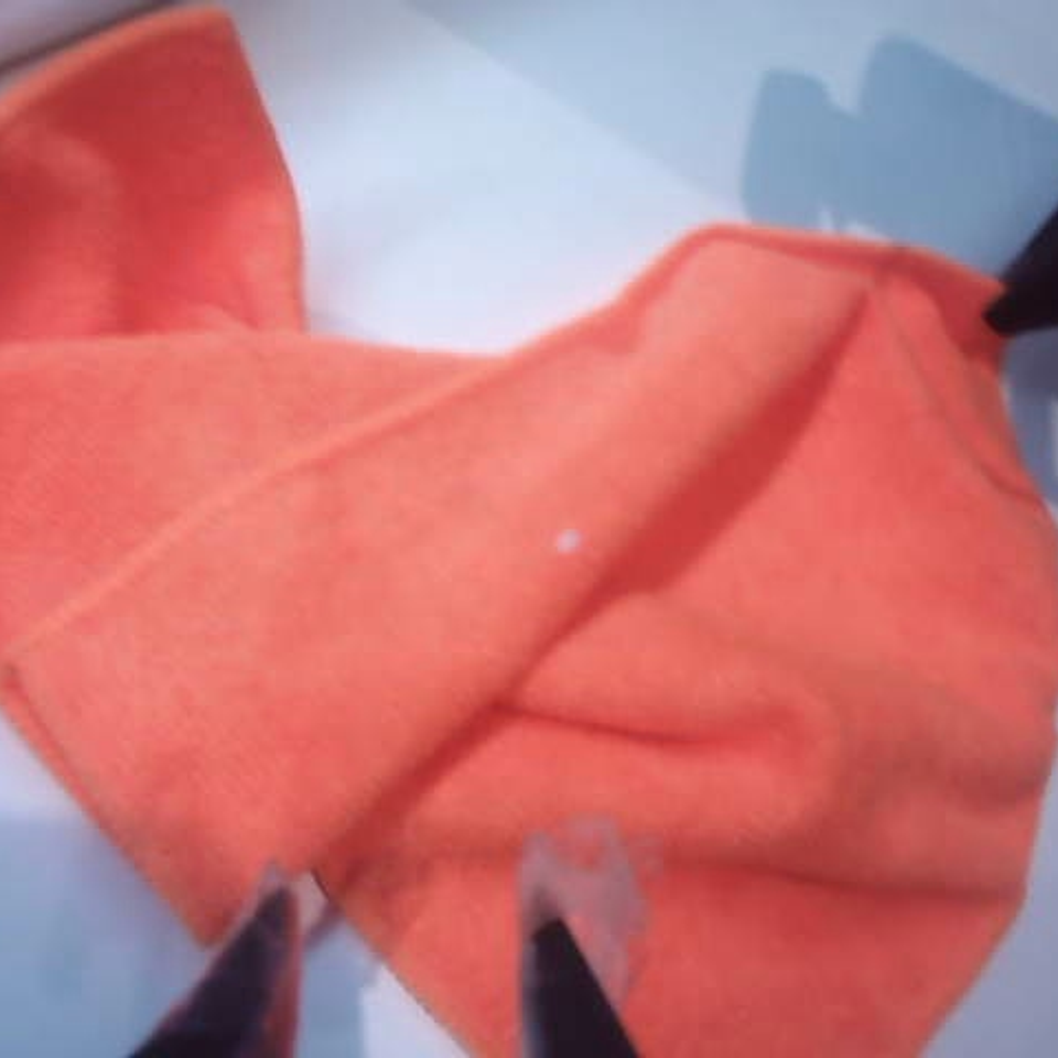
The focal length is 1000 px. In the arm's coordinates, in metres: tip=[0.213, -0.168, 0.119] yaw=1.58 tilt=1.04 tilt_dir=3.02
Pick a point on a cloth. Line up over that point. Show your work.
Cloth: pixel (695, 571)
Spot straight below the gripper: (329, 1011)
Offset right in the image ≈ 0.073 m
Offset up in the image ≈ 0.093 m
Image right, in the arm's axes = (cos(yaw), sin(yaw)) = (cos(1.58), sin(1.58)) = (-0.009, 1.000)
Image up, in the arm's axes = (-sin(yaw), cos(yaw)) = (-1.000, -0.009)
Move = offset right × image right + offset up × image up = 0.073 × (-0.009, 1.000) + 0.093 × (-1.000, -0.009) = (-0.094, 0.072) m
New position = tip + move = (0.213, -0.168) + (-0.094, 0.072) = (0.119, -0.096) m
Length of the move = √((-0.094)² + 0.072²) = 0.118 m
Lined up already (within 0.02 m)? 0.118 ≥ 0.02, so no
